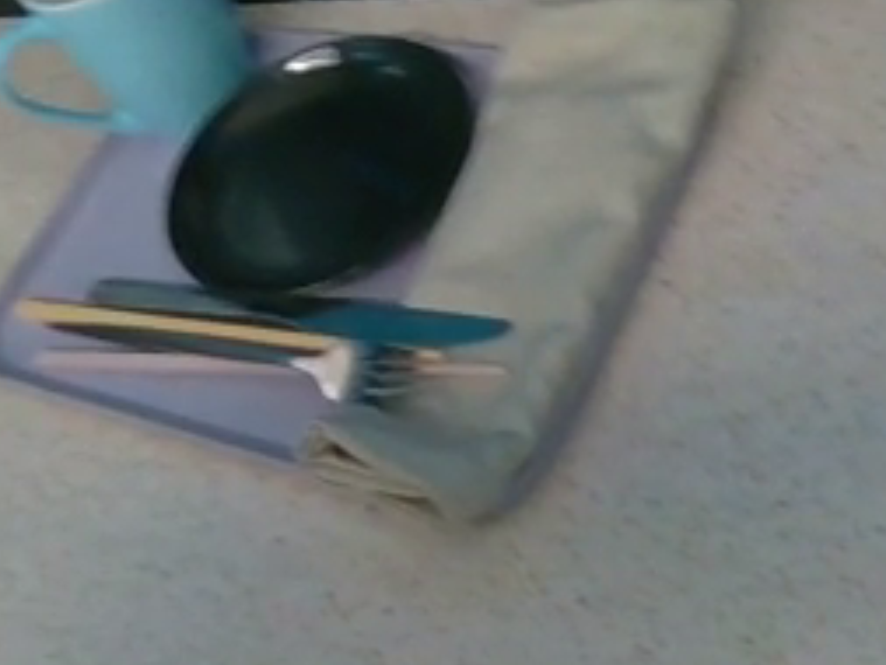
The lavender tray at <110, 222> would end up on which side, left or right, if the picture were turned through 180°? right
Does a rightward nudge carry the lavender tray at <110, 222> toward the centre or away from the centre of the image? toward the centre
